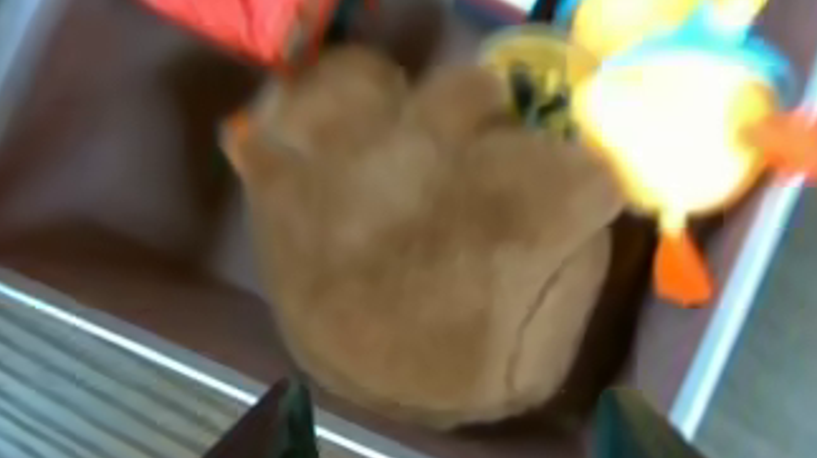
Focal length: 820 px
Input: Given that the yellow duck at [679, 102] won't move, must the brown plush toy at [433, 213] go left or right to reach it?
Output: right
Input: Using the yellow duck at [679, 102] as the anchor, which vertical direction in the image is the brown plush toy at [433, 213]? Answer up or down.
Output: down
Input: Does the brown plush toy at [433, 213] have a width above 20 centimeters? True or false?
Output: false
